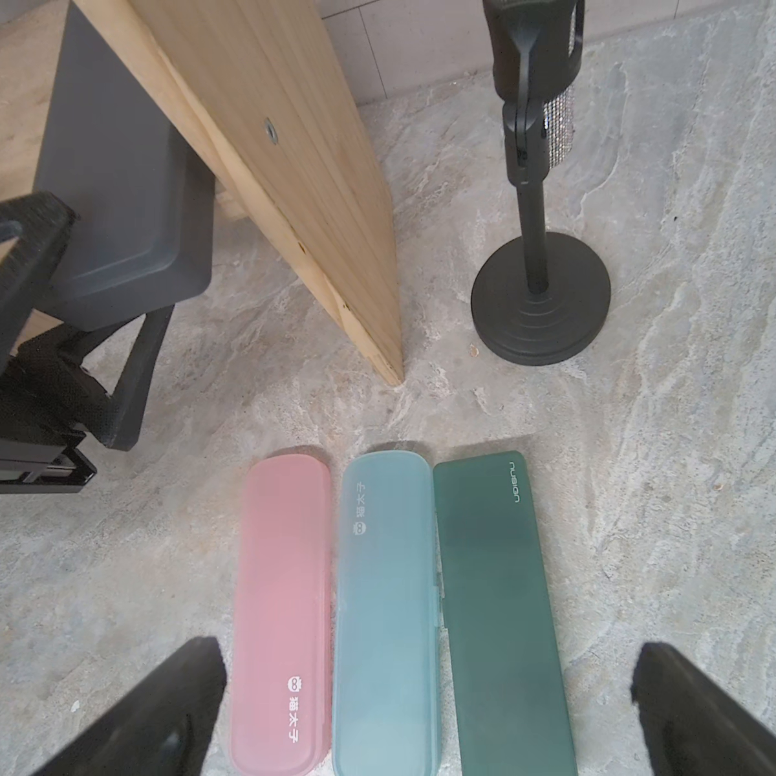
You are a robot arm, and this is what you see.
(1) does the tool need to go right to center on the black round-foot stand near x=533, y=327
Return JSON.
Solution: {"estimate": true}
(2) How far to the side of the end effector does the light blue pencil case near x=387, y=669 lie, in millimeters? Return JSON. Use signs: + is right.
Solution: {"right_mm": -30}
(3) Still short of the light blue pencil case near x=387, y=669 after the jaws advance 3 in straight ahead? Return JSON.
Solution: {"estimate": true}
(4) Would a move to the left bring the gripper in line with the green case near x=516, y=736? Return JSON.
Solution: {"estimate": false}
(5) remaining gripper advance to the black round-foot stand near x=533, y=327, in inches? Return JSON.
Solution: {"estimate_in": 10.9}
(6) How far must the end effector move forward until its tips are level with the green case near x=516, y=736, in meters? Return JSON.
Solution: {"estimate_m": 0.100}
